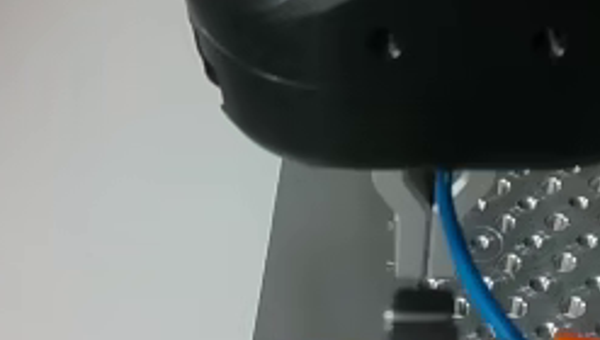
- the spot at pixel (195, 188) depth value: 0.333 meters
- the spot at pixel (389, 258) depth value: 0.276 meters
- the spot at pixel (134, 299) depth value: 0.290 meters
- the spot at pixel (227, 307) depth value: 0.280 meters
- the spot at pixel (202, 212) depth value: 0.321 meters
